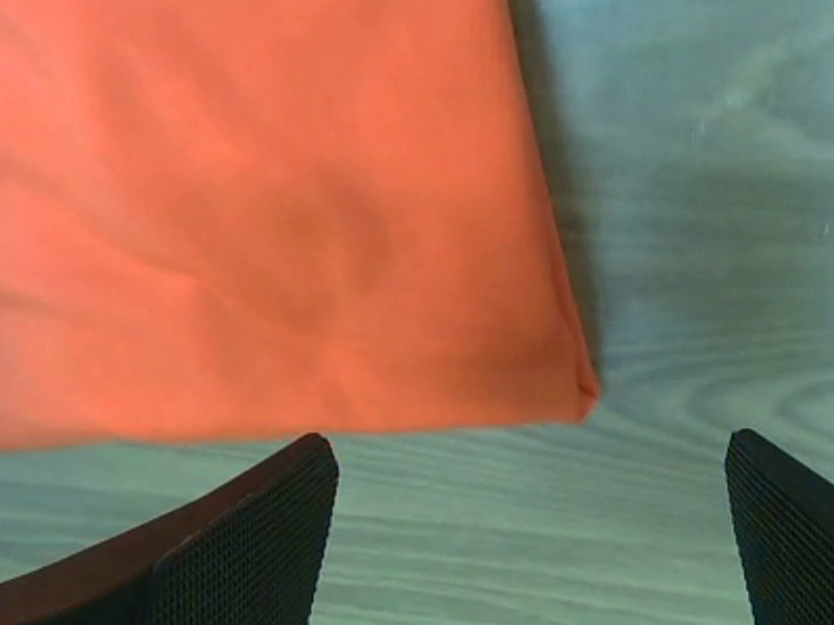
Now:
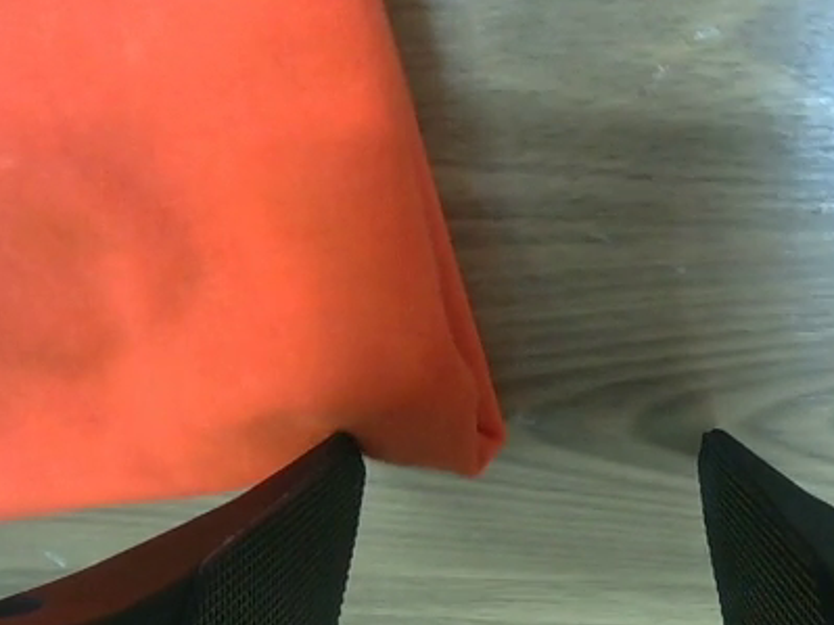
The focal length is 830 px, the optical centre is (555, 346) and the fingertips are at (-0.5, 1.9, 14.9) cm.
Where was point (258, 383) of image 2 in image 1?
[423, 343]
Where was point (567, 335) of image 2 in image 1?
[634, 323]
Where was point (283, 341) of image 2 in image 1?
[443, 314]
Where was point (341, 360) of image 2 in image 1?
[482, 332]
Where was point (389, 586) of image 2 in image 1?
[490, 538]
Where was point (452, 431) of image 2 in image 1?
[559, 390]
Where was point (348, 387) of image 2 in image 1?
[486, 352]
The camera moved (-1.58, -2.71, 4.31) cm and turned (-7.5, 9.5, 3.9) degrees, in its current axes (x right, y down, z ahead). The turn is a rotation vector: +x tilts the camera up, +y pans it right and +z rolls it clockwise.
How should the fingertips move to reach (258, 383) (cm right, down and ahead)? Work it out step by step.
Same point in image 1: (423, 343)
Lens distortion: small
With the camera's turn undone = (423, 343) rotated by (7.5, -9.5, -3.9) degrees = (271, 245)
Parallax in y = 245 - 383 = -138 px
Pixels from centre = 245 - 346 = -101 px
Depth = (focal length × move down - pixels from centre × move ahead) / parallax = (830 × (-2.71) - (-101) × 4.31) / (-138) = (-2249.3 - (-435.31)) / (-138) = -1813.99 / (-138) = 13.1 cm
Right of the camera = (x - centre x) × depth / focal length = (258 - 555) × 13.1 / 830 = -4.7 cm
Down from the camera = (y - centre y) × depth / focal length = (383 - 346) × 13.1 / 830 = 0.6 cm
From the fingertips = (right, down, depth) - fingertips = (-4.7, 0.6, 13.1) - (-0.5, 1.9, 14.9) = (-4.2, -1.3, -1.8) cm
Between the fingers? no
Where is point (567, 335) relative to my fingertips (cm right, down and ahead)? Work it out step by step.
Same point in image 1: (634, 323)
Lens distortion: small
With the camera's turn undone = (634, 323) rotated by (7.5, -9.5, -3.9) degrees = (491, 213)
Parallax in y = 213 - 335 = -122 px
Pixels from centre = 213 - 346 = -133 px
Depth = (focal length × move down - pixels from centre × move ahead) / parallax = (830 × (-2.71) - (-133) × 4.31) / (-122) = (-2249.3 - (-573.23)) / (-122) = -1676.07 / (-122) = 13.7 cm
Right of the camera = (x - centre x) × depth / focal length = (567 - 555) × 13.7 / 830 = 0.2 cm
Down from the camera = (y - centre y) × depth / focal length = (335 - 346) × 13.7 / 830 = -0.2 cm
From the fingertips = (right, down, depth) - fingertips = (0.2, -0.2, 13.7) - (-0.5, 1.9, 14.9) = (0.7, -2.1, -1.2) cm
Between the fingers? no
